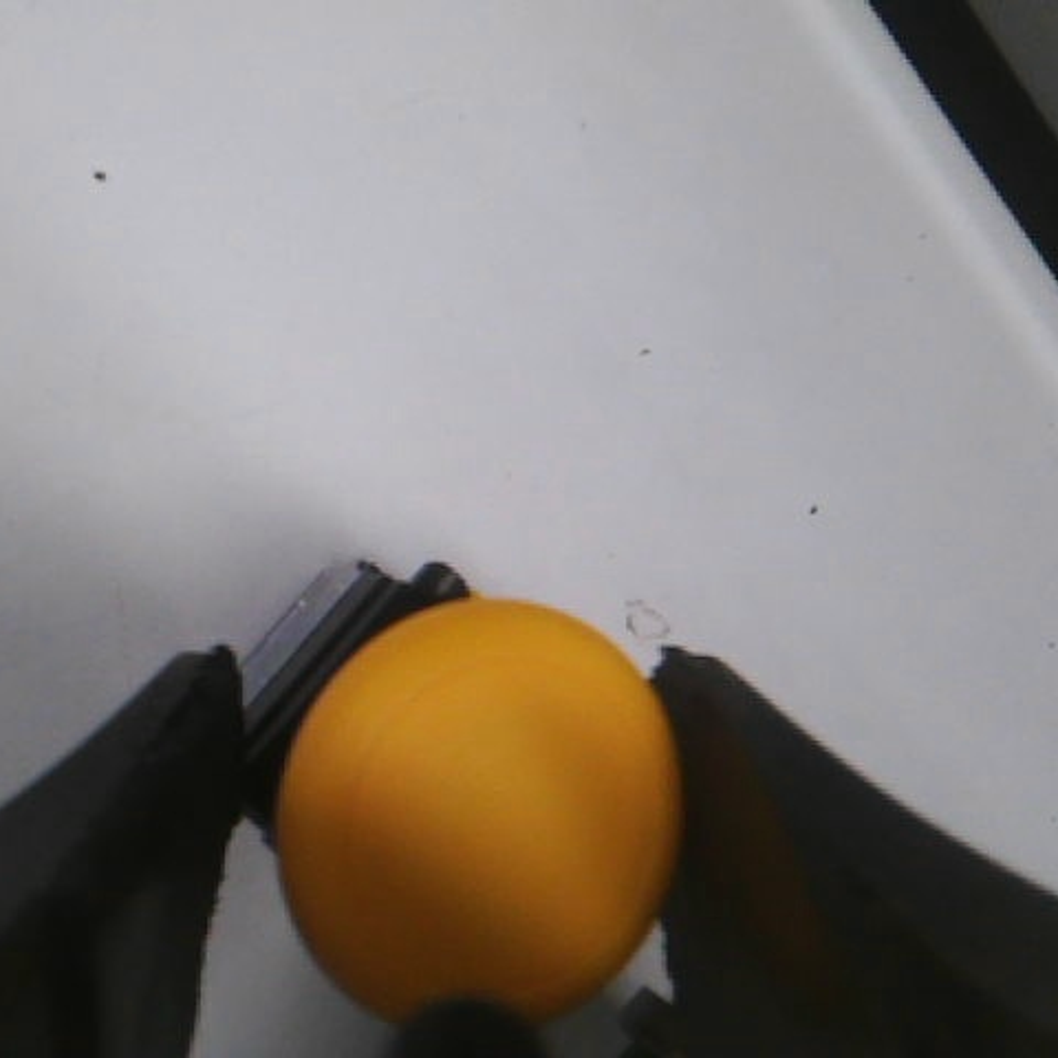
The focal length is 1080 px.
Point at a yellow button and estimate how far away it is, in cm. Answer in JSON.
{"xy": [477, 821], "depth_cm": 9.5}
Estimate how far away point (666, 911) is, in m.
0.109
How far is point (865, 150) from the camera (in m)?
0.210
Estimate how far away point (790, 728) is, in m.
0.099
